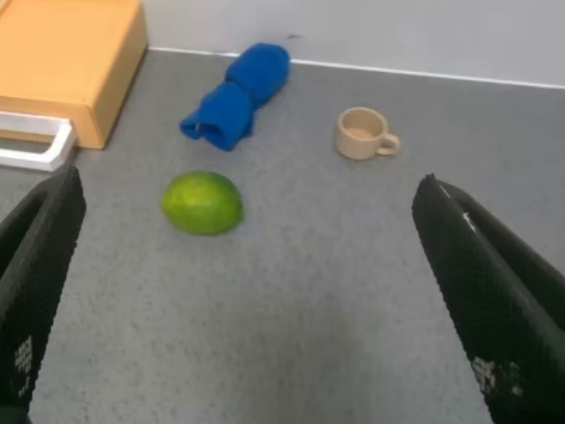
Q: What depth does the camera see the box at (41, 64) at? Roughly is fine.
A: Roughly 51 centimetres.
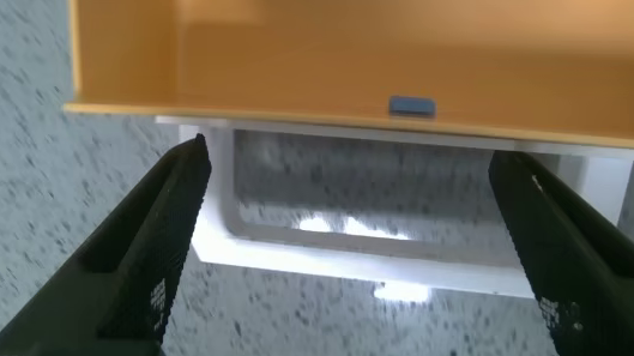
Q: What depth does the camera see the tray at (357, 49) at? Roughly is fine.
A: Roughly 15 centimetres.
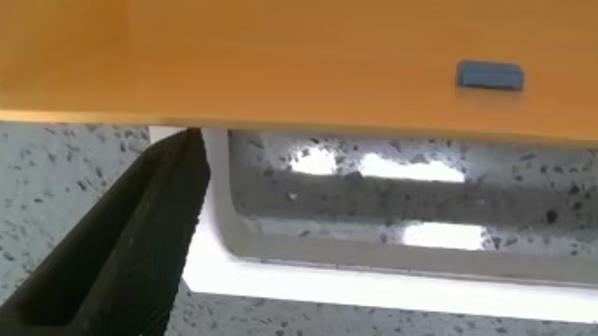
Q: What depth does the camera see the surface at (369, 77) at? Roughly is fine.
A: Roughly 14 centimetres.
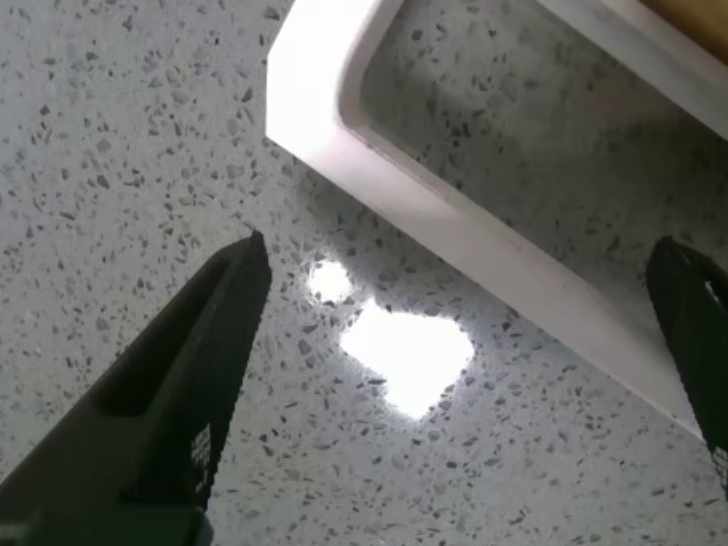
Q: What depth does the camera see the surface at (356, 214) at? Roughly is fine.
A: Roughly 15 centimetres.
